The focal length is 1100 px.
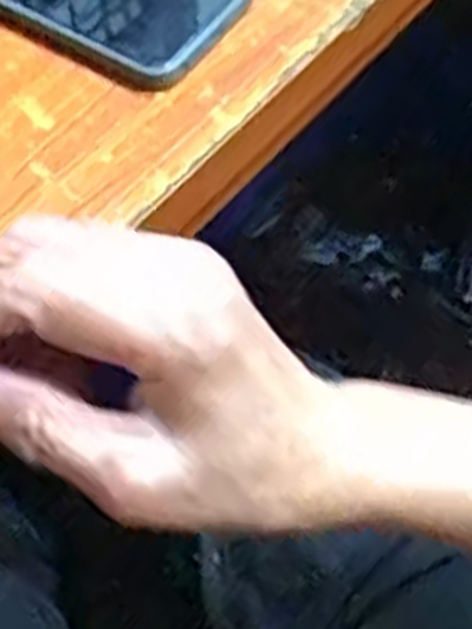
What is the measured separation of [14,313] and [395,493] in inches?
4.89

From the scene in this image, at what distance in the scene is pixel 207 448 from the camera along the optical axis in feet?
0.964

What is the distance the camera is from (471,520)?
13.15 inches

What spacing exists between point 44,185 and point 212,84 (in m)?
0.088

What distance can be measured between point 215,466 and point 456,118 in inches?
25.50

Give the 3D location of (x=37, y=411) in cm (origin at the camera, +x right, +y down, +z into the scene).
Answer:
(-5.4, 2.6, 29.9)

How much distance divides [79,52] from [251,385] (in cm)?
24.9

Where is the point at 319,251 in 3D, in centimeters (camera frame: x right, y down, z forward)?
(7.3, -5.4, 95.6)

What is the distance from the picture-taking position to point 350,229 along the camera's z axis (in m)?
0.935

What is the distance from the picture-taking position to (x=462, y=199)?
35.55 inches

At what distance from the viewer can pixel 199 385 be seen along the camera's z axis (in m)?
0.286

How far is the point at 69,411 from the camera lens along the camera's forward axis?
11.79 inches

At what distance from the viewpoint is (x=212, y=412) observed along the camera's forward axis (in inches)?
11.40

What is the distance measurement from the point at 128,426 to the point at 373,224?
65.4cm

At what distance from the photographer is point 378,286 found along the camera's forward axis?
0.945 meters

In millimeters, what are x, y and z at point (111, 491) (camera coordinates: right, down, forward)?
(-34, 48, 295)

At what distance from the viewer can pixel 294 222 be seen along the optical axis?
0.955 m
